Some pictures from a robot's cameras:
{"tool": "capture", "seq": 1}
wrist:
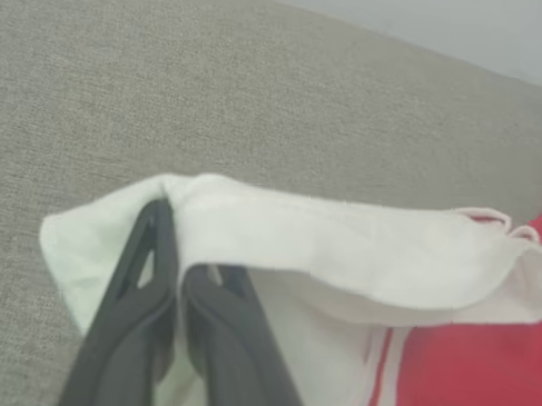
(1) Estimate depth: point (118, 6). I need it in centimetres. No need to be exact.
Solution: 36
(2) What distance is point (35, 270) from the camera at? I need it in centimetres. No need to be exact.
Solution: 21
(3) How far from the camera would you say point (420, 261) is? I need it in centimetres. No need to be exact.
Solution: 12
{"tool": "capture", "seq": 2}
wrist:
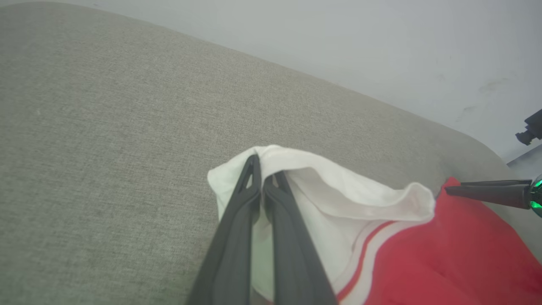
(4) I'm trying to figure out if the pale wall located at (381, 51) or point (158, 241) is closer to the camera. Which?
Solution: point (158, 241)
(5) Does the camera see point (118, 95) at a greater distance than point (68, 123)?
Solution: yes
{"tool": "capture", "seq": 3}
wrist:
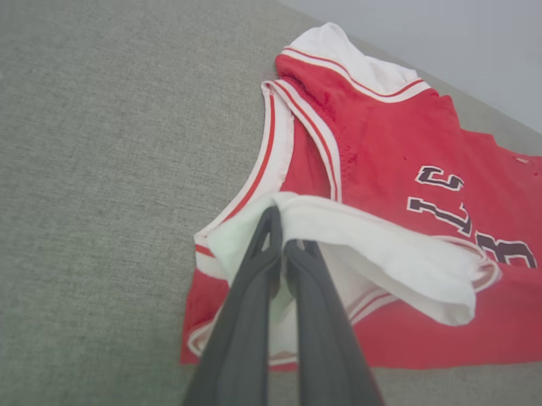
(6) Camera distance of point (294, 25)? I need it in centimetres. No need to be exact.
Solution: 31
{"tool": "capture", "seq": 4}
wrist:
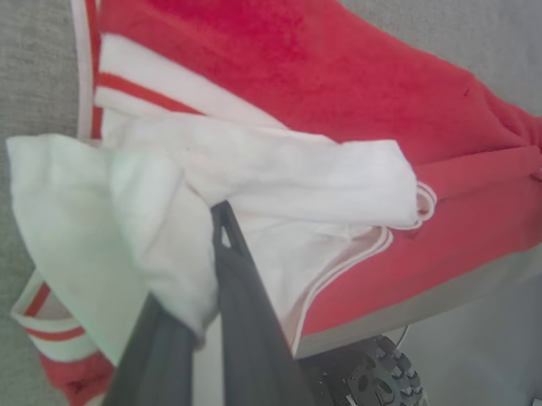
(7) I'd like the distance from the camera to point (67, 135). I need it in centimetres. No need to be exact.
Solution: 10
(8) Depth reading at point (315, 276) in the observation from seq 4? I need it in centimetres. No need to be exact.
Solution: 15
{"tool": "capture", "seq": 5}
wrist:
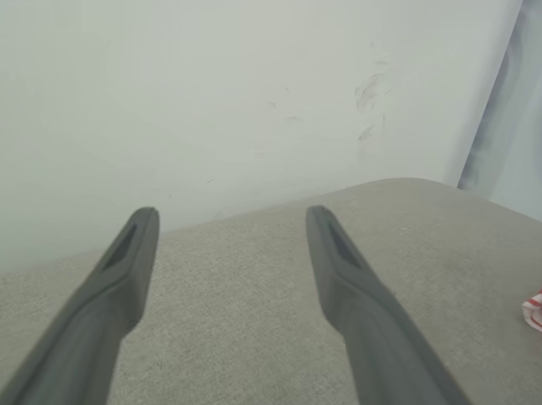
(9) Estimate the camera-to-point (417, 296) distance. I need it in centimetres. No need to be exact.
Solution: 33
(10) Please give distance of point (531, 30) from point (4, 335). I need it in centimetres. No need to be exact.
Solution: 115
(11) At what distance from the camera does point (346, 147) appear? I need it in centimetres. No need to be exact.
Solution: 76
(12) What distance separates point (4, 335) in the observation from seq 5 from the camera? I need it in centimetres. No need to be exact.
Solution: 24
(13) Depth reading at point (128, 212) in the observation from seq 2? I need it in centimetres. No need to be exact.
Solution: 14
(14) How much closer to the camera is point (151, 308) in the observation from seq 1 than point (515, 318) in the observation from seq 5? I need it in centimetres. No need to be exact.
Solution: 24
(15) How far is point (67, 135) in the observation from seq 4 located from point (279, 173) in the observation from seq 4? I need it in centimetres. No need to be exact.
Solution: 8
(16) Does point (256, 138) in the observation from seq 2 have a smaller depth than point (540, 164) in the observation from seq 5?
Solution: yes
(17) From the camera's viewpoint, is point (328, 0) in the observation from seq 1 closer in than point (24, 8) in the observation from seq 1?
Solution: no
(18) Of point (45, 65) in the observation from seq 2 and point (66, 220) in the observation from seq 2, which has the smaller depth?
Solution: point (66, 220) in the observation from seq 2
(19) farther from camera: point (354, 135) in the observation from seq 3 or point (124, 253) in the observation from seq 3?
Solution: point (354, 135) in the observation from seq 3
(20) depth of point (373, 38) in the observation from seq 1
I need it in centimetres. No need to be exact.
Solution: 48
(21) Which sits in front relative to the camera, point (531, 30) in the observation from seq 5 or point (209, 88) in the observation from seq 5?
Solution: point (209, 88) in the observation from seq 5
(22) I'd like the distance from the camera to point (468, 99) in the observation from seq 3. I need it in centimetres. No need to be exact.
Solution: 38
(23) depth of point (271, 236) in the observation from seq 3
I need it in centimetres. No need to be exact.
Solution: 9
